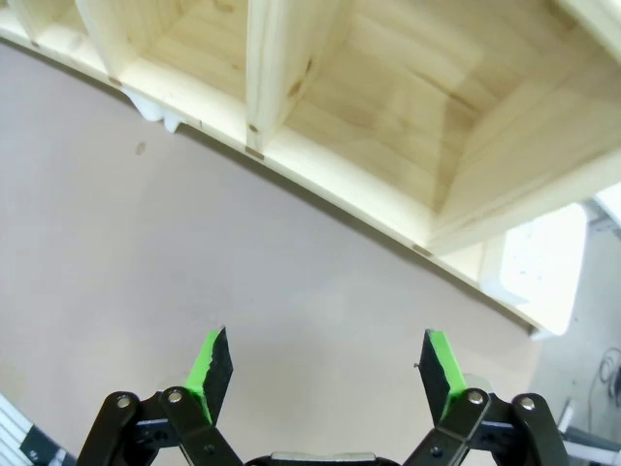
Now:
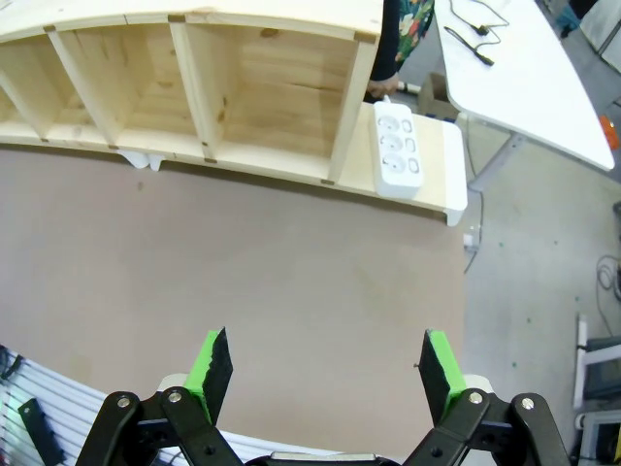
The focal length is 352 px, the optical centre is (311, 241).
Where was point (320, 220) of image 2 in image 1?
[386, 291]
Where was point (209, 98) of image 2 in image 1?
[287, 57]
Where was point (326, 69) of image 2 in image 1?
[476, 75]
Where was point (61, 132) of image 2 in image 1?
[56, 38]
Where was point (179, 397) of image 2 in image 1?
on the gripper
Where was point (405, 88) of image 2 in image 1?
hidden
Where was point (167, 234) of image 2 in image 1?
[158, 240]
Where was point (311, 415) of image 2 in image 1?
out of view
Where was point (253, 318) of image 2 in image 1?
[250, 407]
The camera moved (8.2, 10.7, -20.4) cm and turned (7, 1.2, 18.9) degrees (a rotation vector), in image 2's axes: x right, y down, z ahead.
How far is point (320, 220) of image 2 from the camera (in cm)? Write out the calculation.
In image 1: (386, 291)
Lens distortion: small
Corrected for the turn = (386, 291) rotated by (-7, -1.2, -18.9) degrees = (399, 308)
Disparity in y = 308 - 220 = 88 px
Pixels from centre = 308 - 241 = 67 px
Depth = (focal length * move down - pixels from centre * move ahead) / disparity = (352 * 10.7 - 67 * (-20.4)) / 88 = (3766.4 - (-1366.8)) / 88 = 5133.2 / 88 = 58.3 cm
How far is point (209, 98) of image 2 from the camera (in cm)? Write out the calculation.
In image 1: (287, 57)
Lens distortion: too large to triangulate
Estimated depth ≈ 44.2 cm
